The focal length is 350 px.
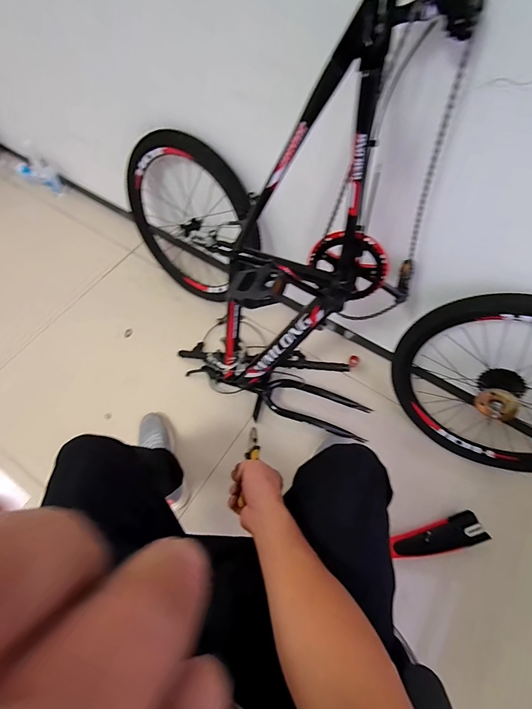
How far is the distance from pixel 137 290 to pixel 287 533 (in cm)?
112.7

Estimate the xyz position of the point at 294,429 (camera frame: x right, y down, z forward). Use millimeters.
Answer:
(88, 232, 1076)

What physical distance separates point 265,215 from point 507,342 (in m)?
0.695

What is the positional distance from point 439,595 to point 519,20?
1.378 metres

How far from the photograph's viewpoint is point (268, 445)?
1.083 meters

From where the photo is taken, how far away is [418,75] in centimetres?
55.6

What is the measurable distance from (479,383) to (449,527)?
0.403 meters

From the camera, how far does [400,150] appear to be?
0.675 meters

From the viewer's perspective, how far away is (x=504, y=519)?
0.939 metres

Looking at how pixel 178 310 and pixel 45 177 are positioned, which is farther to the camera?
pixel 45 177

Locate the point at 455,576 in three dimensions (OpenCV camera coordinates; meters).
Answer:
(0.496, 0.582, 0.912)

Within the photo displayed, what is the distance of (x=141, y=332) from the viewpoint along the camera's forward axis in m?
1.246

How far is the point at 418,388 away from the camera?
103.7 centimetres

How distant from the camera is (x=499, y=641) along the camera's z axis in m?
0.844

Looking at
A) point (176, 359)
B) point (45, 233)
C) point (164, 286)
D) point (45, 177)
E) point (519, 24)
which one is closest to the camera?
point (519, 24)

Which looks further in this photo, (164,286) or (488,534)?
(164,286)

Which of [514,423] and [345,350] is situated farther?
[345,350]

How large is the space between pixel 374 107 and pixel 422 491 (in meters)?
0.998

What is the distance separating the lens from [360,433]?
3.649 ft

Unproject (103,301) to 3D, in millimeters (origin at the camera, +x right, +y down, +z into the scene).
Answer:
(-608, -200, 1303)

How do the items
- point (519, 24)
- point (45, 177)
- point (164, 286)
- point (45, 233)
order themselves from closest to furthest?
1. point (519, 24)
2. point (164, 286)
3. point (45, 177)
4. point (45, 233)

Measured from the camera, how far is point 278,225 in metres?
1.012

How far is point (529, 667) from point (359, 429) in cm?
65.8
